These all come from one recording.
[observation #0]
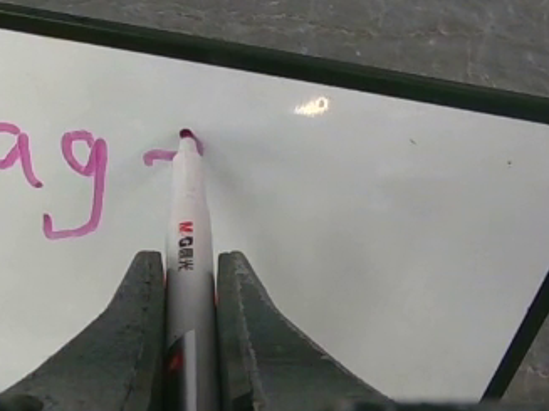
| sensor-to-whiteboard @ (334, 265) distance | 21.1 cm |
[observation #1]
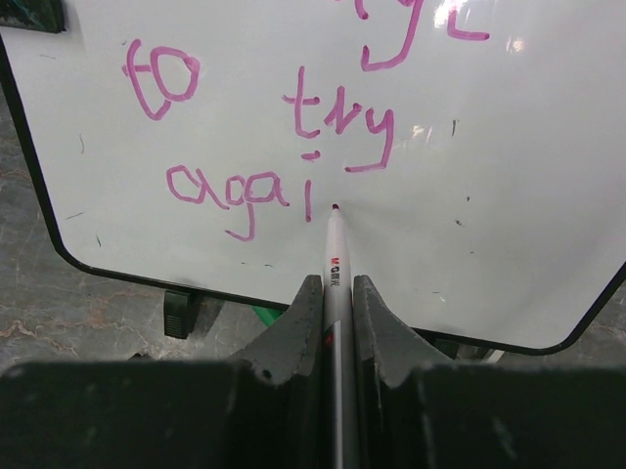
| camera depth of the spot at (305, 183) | 19.3 cm |
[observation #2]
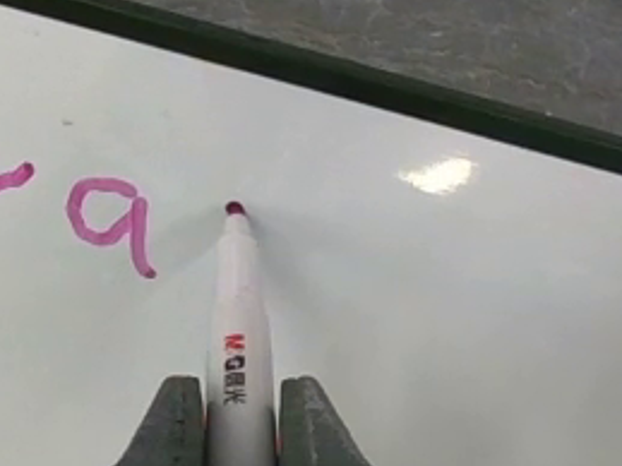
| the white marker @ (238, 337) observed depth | 15.3 cm |
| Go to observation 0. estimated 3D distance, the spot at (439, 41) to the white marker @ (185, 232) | 27.0 cm |
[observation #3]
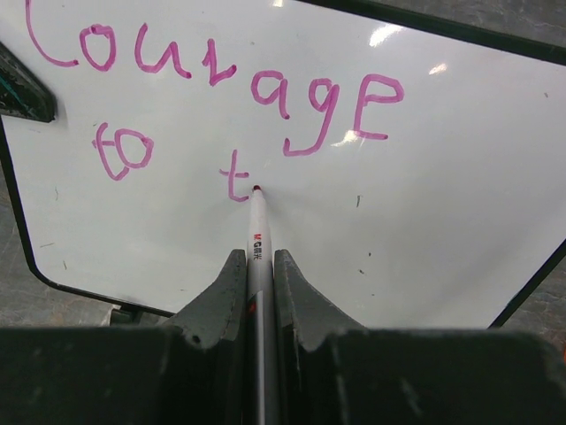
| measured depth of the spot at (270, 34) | 15.3 cm |
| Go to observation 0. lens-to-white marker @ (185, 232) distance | 15.0 cm |
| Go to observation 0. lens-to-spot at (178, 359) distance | 10.6 cm |
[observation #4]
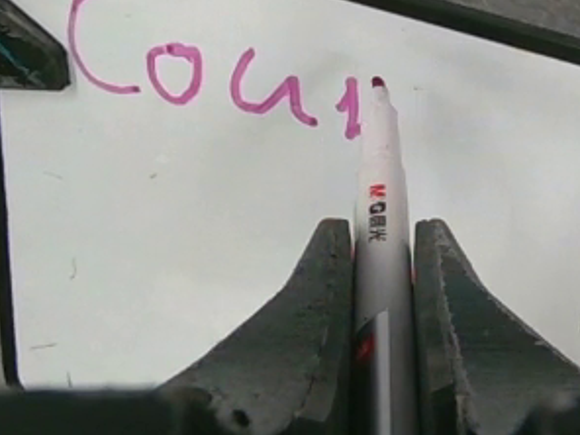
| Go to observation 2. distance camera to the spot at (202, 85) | 18.5 cm |
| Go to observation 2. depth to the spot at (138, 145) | 19.2 cm |
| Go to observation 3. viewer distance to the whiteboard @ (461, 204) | 18.8 cm |
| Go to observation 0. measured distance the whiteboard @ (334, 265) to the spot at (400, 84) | 5.7 cm |
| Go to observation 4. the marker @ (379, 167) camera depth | 16.3 cm |
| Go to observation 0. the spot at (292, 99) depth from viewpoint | 18.3 cm |
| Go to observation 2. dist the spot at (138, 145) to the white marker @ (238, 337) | 5.5 cm |
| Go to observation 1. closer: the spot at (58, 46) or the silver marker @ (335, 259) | the silver marker @ (335, 259) |
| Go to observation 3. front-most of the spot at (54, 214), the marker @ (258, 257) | the marker @ (258, 257) |
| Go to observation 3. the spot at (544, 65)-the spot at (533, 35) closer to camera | the spot at (544, 65) |
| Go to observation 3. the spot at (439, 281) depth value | 21.6 cm |
